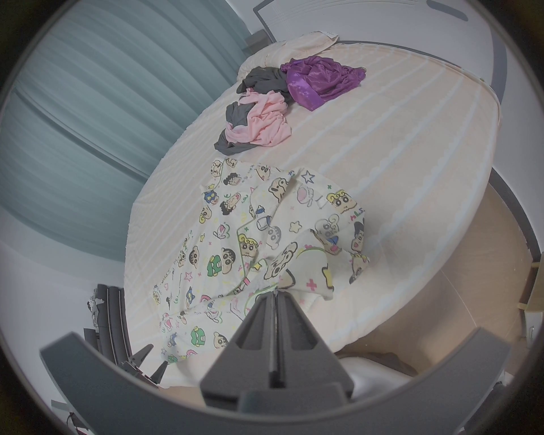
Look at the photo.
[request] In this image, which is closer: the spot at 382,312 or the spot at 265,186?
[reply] the spot at 382,312
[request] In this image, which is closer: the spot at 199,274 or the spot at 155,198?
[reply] the spot at 199,274
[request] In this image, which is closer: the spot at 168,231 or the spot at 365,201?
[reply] the spot at 365,201
